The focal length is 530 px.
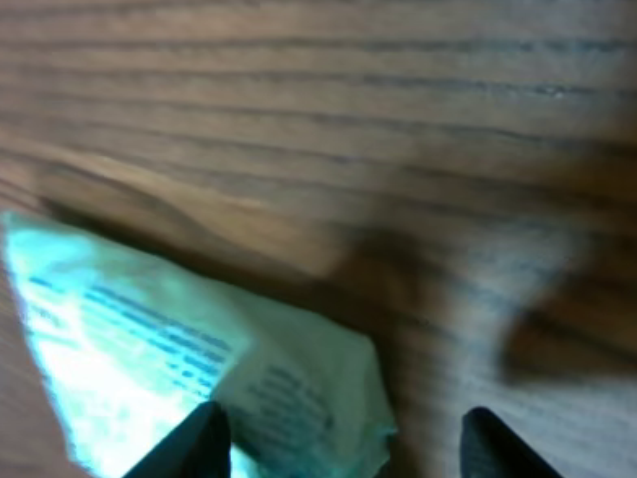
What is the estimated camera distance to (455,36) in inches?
3.04

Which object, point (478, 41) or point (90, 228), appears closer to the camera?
point (478, 41)

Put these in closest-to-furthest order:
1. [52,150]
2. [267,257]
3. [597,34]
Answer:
[597,34], [267,257], [52,150]

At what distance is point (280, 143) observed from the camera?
0.102 meters

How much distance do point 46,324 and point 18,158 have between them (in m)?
0.048

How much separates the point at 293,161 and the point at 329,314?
34 mm

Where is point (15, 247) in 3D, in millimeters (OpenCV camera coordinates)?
(-72, 2, 131)

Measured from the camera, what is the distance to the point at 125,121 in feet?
0.395

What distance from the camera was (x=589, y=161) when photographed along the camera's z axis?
7.5 cm

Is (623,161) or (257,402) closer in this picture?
(623,161)

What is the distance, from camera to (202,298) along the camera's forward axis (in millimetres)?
113

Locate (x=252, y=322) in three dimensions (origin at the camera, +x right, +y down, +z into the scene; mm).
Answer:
(-13, 17, 107)

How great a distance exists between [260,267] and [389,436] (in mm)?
49

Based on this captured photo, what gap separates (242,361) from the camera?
0.101 meters

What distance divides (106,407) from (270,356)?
53 mm

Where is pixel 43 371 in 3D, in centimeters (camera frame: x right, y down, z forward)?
(-9.9, 4.8, 19.8)

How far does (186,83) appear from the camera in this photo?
10.7cm

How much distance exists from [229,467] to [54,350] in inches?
2.91

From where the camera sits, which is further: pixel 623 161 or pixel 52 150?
pixel 52 150

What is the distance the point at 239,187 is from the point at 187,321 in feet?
0.096

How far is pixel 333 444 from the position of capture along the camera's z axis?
9.6 centimetres

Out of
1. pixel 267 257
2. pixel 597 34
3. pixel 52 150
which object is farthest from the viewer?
pixel 52 150

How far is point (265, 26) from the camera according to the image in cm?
9.3
